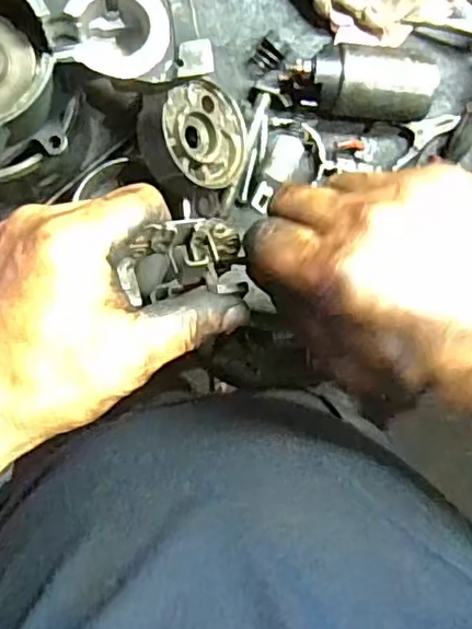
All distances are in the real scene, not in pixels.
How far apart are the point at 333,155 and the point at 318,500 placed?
11.61 inches

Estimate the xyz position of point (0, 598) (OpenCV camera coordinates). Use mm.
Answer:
(-93, 110, 289)

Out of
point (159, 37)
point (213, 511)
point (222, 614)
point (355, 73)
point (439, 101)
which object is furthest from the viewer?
point (439, 101)

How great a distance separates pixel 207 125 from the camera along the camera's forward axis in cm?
47.0

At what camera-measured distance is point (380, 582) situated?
27.2 centimetres

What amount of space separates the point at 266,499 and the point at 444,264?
0.12 metres

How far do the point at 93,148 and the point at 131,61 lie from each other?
16.8 cm

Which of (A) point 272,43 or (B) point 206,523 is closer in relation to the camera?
(B) point 206,523

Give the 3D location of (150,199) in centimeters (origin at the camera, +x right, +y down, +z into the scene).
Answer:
(-3.6, -4.8, 27.7)

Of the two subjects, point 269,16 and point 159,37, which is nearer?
point 159,37

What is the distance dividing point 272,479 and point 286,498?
0.035 ft

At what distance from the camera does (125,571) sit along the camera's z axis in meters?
0.27

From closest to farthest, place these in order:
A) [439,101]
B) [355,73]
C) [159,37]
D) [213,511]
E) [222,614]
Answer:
[222,614]
[213,511]
[159,37]
[355,73]
[439,101]

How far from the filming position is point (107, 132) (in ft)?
1.63

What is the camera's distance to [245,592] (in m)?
0.26

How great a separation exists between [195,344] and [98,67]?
152 mm

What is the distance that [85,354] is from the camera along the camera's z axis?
0.27 meters

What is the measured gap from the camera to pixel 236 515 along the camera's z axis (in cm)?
28.3

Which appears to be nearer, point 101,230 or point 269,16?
point 101,230

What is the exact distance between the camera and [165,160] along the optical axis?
440 millimetres

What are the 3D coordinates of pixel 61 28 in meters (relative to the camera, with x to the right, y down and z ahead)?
(-0.096, -0.157, 0.349)

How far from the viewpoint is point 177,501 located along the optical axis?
288 mm

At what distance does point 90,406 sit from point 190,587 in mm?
75
